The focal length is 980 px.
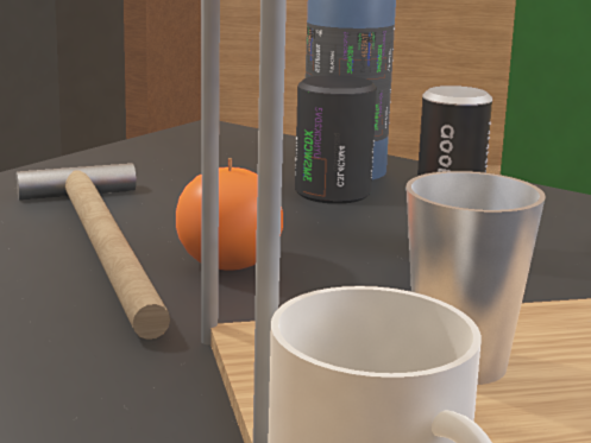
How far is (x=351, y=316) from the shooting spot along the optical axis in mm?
438

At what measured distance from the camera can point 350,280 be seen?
0.74 metres

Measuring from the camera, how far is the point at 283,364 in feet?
1.25

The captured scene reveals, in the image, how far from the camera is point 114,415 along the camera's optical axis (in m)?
0.55

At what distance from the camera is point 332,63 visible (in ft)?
3.13

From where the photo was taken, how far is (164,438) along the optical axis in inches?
20.72

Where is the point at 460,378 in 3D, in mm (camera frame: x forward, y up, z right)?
(373, -59, 62)

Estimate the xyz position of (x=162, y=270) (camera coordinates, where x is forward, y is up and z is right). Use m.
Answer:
(0.751, -0.038, -0.103)

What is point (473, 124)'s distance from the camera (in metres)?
0.74

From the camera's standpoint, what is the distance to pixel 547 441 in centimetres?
51.8
